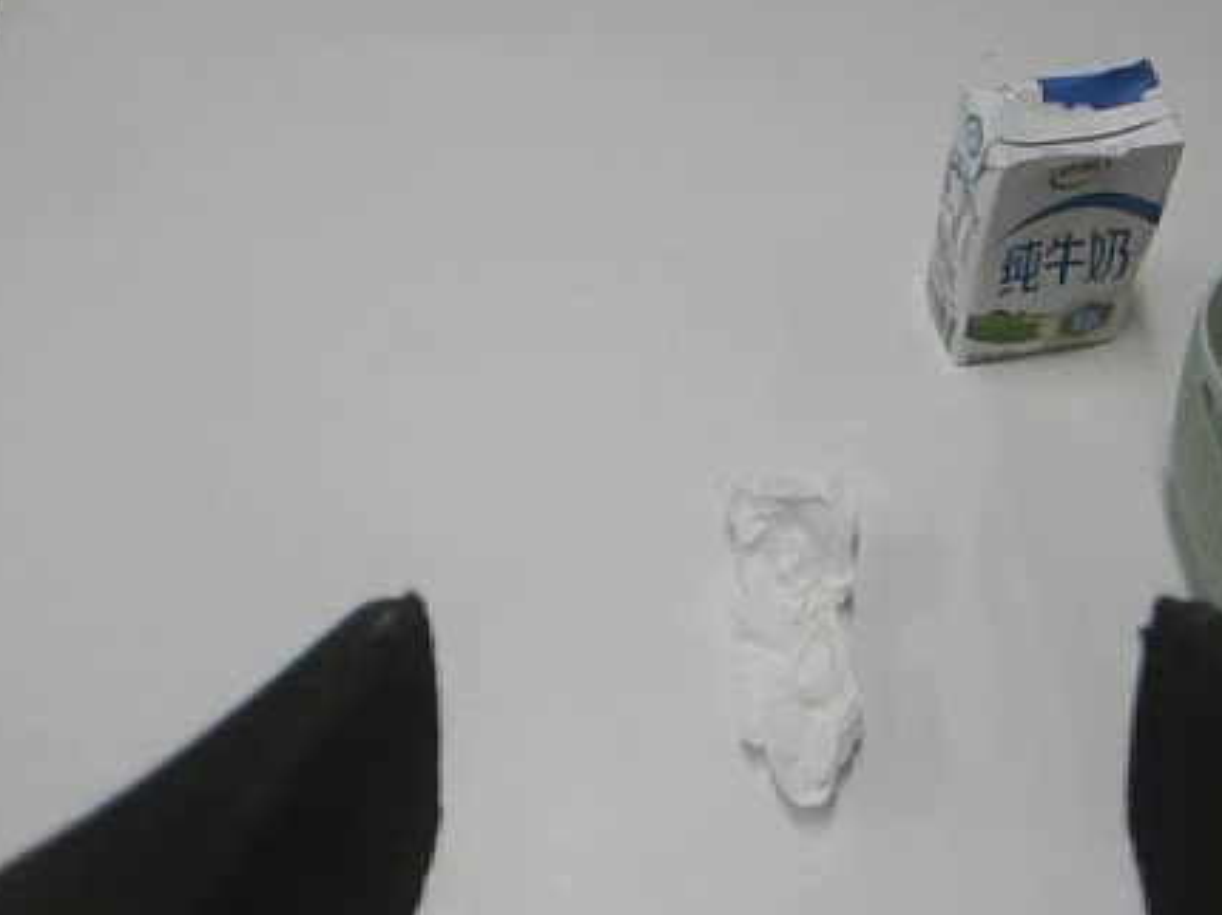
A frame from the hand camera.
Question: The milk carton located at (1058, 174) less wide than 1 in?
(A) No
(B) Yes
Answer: A

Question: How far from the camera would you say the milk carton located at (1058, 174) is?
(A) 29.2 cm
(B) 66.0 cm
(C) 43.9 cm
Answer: C

